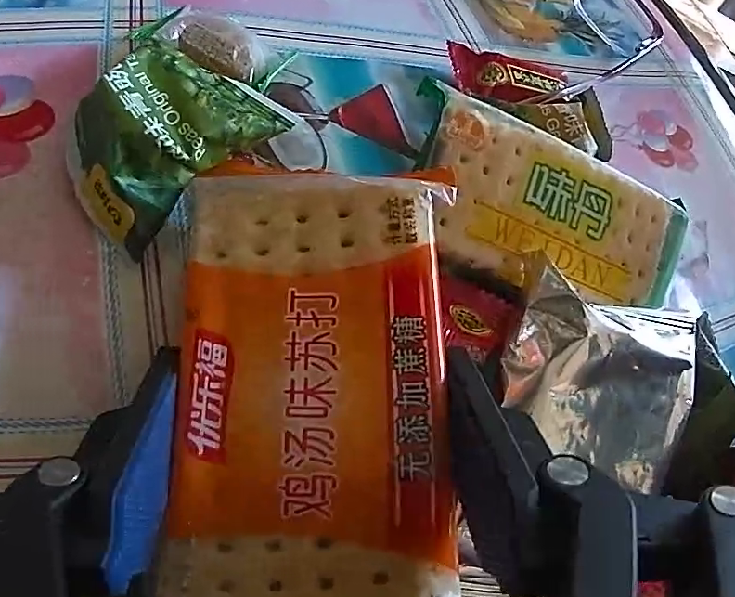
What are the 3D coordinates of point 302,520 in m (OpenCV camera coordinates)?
(-0.011, 0.040, 0.097)

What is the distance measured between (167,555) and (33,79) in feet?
0.47

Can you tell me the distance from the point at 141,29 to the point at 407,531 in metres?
0.17

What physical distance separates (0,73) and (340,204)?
0.395ft

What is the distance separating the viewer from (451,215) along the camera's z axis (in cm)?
15.7

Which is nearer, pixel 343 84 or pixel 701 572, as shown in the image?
pixel 701 572

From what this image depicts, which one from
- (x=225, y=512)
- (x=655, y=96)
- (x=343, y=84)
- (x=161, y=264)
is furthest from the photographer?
(x=655, y=96)

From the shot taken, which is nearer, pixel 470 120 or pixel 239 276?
pixel 239 276

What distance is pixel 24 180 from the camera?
0.13 metres

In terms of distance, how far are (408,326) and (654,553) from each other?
65 millimetres

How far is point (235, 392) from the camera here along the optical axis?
0.11m

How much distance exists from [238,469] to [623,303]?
129mm

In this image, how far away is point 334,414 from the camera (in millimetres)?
107

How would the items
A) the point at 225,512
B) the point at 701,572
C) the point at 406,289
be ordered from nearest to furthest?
the point at 701,572 → the point at 225,512 → the point at 406,289

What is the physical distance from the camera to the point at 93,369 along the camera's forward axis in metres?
0.12

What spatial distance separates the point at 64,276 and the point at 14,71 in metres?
0.08

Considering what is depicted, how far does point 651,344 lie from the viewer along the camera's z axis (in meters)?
0.15

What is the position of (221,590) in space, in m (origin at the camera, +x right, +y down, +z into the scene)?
(-0.024, 0.053, 0.090)

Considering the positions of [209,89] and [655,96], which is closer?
[209,89]

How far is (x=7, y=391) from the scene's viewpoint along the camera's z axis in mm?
112

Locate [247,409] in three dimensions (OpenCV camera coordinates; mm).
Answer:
(-22, 22, 106)

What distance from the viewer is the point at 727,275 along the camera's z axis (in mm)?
232

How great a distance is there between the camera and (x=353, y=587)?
0.09 meters
